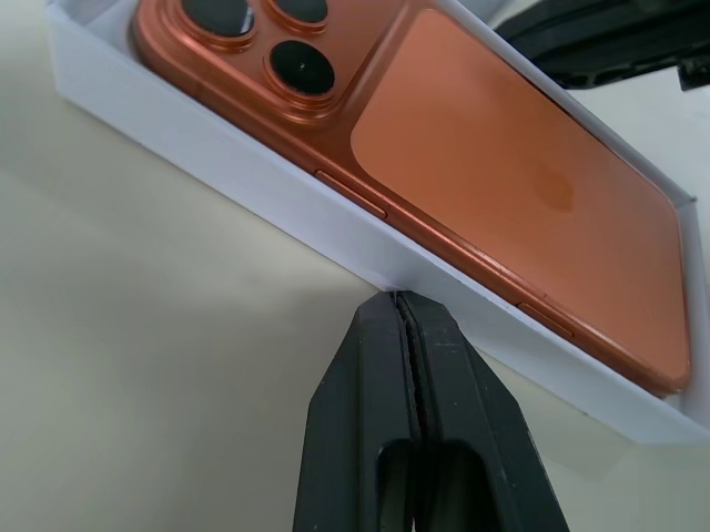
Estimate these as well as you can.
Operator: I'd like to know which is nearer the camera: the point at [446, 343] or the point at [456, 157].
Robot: the point at [446, 343]
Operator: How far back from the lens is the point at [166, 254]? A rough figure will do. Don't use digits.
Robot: nine centimetres
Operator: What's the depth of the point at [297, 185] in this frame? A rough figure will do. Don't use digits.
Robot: eight centimetres
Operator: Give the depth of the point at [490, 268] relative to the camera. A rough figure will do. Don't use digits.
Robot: nine centimetres
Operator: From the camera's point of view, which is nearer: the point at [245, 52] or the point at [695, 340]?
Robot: the point at [245, 52]
